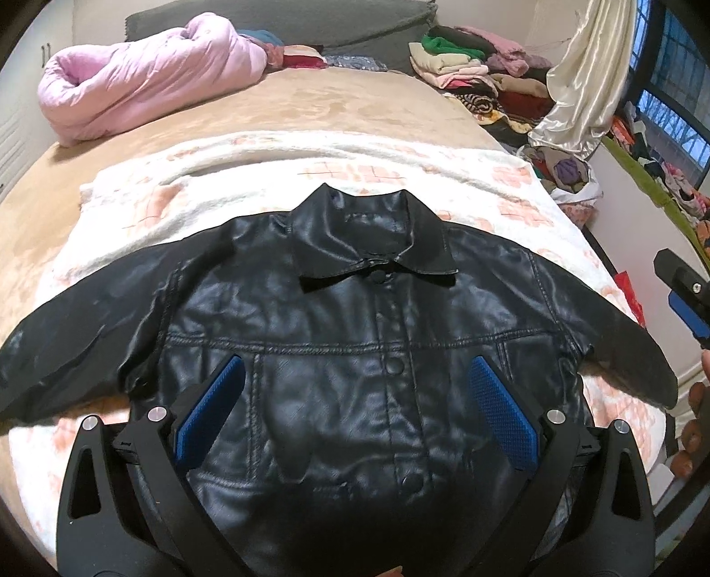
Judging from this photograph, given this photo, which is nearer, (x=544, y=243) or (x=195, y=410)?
(x=195, y=410)

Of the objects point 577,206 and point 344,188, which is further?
point 577,206

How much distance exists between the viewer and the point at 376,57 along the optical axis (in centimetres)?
131.9

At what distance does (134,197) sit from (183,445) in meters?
0.427

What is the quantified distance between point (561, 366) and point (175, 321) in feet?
1.330

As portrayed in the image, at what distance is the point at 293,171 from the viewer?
0.413 m

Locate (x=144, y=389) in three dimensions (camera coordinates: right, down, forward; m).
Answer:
(-0.183, 0.089, 0.175)

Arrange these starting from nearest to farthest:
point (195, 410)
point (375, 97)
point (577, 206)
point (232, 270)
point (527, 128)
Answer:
point (195, 410) < point (232, 270) < point (375, 97) < point (577, 206) < point (527, 128)

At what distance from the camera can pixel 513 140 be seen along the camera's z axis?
50.41 inches

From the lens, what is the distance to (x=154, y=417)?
0.201 ft

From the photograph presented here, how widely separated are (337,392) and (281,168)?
0.359 m

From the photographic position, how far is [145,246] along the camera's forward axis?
277 millimetres

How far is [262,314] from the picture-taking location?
25.0 cm

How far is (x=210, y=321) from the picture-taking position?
0.231 m

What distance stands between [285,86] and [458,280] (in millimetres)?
976

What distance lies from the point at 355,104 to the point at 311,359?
0.801 metres

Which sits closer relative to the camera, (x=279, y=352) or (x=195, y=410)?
(x=195, y=410)

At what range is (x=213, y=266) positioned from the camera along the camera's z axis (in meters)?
0.257

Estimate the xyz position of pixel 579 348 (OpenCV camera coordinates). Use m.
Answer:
(0.262, 0.072, 0.237)

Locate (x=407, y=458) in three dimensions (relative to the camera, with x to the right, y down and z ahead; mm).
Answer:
(42, 135, 186)

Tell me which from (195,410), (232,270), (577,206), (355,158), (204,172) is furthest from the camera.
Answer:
(577,206)

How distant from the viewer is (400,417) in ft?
0.690

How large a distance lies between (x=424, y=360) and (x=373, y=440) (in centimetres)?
9.0
